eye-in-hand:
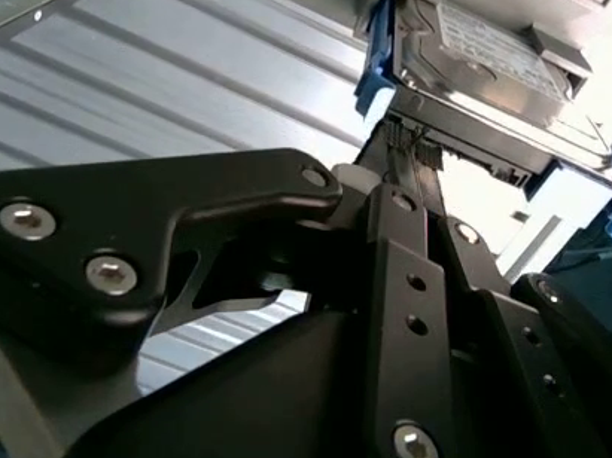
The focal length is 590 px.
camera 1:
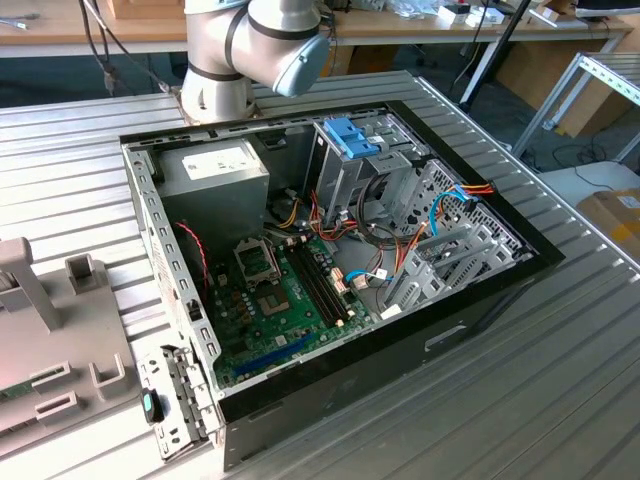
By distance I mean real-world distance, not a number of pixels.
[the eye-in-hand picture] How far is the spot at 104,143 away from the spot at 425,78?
274 mm.
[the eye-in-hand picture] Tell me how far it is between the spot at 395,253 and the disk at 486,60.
174 mm.
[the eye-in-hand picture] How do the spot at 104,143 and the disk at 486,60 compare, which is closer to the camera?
The disk at 486,60.
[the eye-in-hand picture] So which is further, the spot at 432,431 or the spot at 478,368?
The spot at 478,368.
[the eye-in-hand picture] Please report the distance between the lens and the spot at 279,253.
115 mm.
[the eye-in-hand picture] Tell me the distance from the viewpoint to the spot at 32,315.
71 mm.
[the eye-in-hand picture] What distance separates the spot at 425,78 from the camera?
207 mm.
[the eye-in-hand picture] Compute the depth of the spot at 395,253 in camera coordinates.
101 mm.
